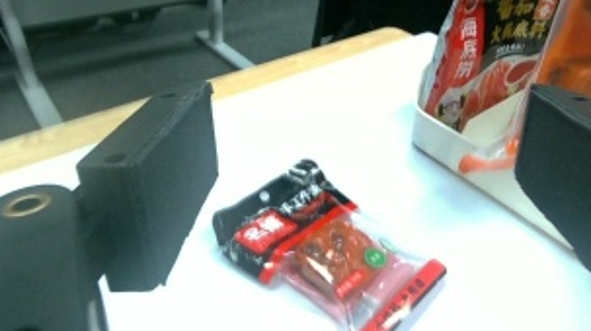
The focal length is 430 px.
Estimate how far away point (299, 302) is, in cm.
29.3
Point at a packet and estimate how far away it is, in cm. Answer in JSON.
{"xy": [297, 236], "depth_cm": 32.1}
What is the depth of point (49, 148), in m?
0.40
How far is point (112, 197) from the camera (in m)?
0.07
